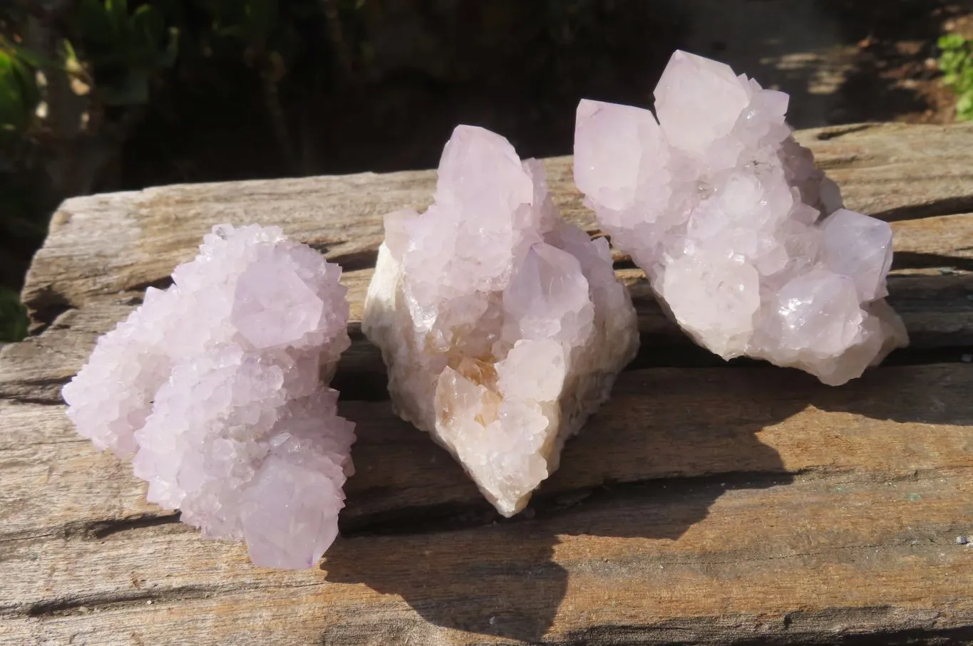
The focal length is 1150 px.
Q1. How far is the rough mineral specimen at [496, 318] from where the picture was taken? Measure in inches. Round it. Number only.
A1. 11

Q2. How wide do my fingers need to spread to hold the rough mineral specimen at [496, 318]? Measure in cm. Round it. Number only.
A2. 6

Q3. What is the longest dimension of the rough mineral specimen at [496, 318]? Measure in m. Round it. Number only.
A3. 0.09

